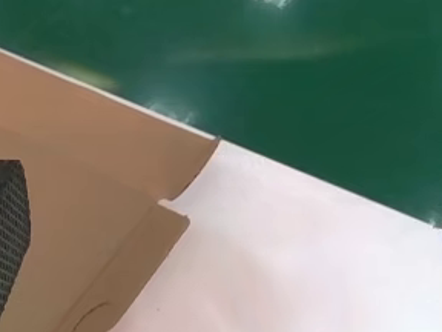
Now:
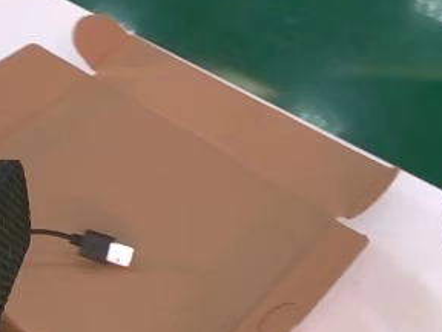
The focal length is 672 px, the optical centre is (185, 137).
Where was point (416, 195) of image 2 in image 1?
[240, 165]
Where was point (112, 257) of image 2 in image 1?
out of view
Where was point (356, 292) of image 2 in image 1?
[188, 282]
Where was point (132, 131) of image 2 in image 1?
out of view
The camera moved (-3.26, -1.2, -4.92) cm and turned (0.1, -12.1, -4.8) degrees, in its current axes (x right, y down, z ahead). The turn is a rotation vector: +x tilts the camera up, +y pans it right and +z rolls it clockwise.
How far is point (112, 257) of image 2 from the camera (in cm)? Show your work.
Match in image 1: out of view, so can't triangulate
Depth ≈ 38.6 cm
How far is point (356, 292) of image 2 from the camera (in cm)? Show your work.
Match in image 1: (188, 282)
Lens distortion: small
Corrected for the turn = (188, 282) rotated by (-0.1, 12.1, 4.8) degrees = (319, 292)
Disparity in x = 319 - 356 = -37 px
Pixels from centre = 319 - 185 = 134 px
Depth = (focal length · move right - pixels from centre · move ahead) / disparity = (672 · (-3.26) - 134 · (-4.92)) / (-37) = (-2190.72 - (-659.28)) / (-37) = -1531.44 / (-37) = 41.4 cm
